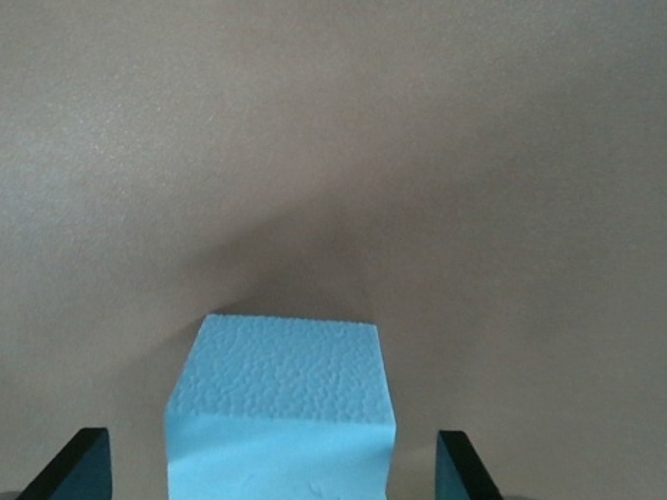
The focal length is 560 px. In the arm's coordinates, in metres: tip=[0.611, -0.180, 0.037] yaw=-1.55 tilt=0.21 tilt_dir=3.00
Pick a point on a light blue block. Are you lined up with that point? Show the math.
Light blue block: pixel (282, 469)
Spot straight below the gripper: (272, 462)
Error right in the image ~ 0.004 m
Error up in the image ~ 0.009 m
Image right, in the arm's axes = (cos(yaw), sin(yaw)) = (cos(-1.55), sin(-1.55)) = (0.021, -1.000)
Image up, in the arm's axes = (-sin(yaw), cos(yaw)) = (1.000, 0.021)
Move = error right * image right + error up * image up = 0.004 * (0.021, -1.000) + 0.009 * (1.000, 0.021) = (0.009, -0.004) m
New position = tip + move = (0.611, -0.180) + (0.009, -0.004) = (0.620, -0.184) m
Distance to move = sqrt(0.009**2 + (-0.004)**2) = 0.010 m
Lined up (within 0.02 m)? 0.010 < 0.02, so yes
